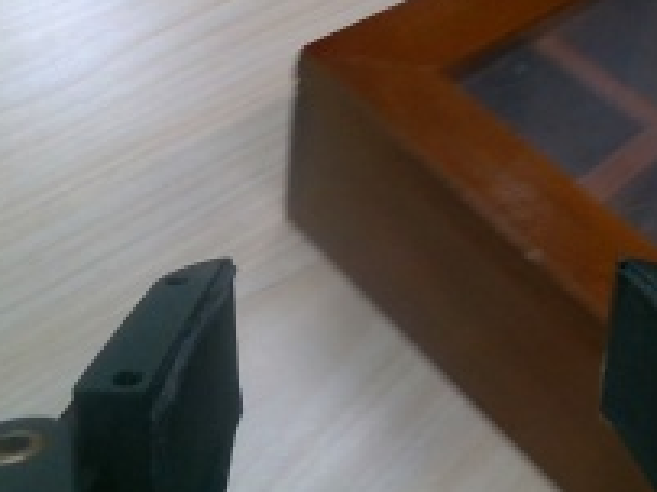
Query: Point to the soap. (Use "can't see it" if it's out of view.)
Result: can't see it
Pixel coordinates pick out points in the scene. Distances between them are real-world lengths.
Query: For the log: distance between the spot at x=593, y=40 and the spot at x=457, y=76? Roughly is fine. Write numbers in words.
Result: forty-seven millimetres
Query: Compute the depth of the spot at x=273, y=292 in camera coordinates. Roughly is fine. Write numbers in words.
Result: one hundred ninety-nine millimetres
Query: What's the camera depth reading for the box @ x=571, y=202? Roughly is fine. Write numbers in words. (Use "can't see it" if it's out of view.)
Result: one hundred fifty-one millimetres
